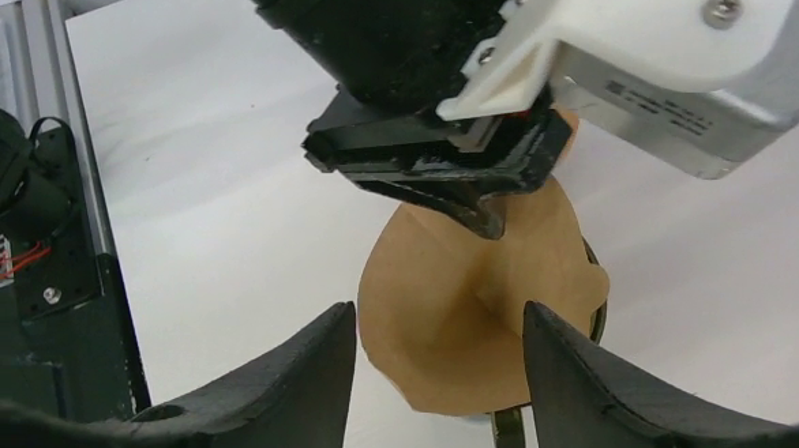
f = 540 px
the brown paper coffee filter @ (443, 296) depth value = 26.5 cm
